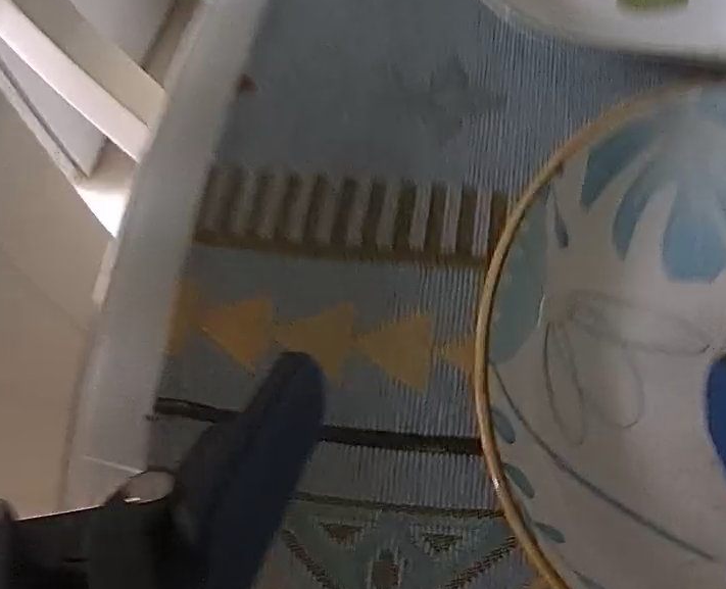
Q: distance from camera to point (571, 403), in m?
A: 0.173
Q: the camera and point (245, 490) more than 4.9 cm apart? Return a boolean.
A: true
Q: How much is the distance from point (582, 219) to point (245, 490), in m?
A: 0.141
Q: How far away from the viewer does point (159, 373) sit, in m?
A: 0.201
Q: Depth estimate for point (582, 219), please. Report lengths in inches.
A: 7.3
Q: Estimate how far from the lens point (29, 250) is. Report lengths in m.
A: 0.275
